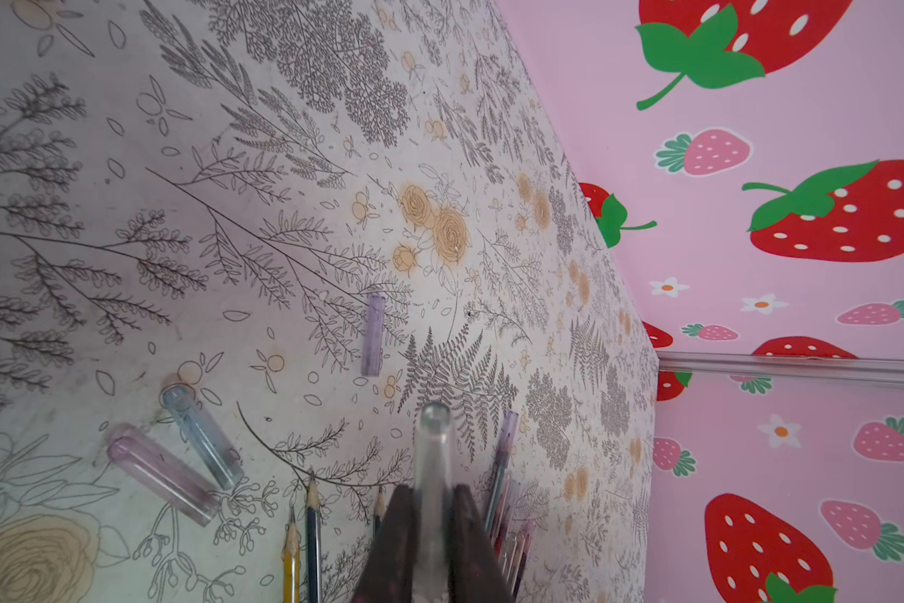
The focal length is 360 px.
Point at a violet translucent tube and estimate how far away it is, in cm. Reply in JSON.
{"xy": [160, 472], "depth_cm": 13.7}
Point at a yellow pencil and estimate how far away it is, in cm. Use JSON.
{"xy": [292, 548], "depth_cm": 17.4}
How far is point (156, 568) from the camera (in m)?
0.14
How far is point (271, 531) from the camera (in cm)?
17.1
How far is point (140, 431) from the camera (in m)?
0.14
